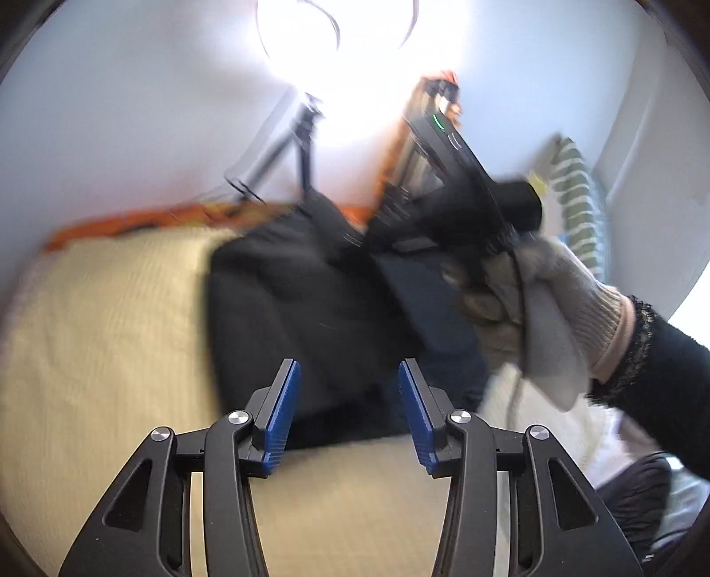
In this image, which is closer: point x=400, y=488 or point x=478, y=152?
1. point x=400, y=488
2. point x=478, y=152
1. point x=400, y=488
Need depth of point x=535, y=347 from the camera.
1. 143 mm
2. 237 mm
1. 143 mm
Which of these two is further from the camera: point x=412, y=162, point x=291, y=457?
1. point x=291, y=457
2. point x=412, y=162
2. point x=412, y=162
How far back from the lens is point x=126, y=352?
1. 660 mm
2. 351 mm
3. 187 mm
3. 187 mm
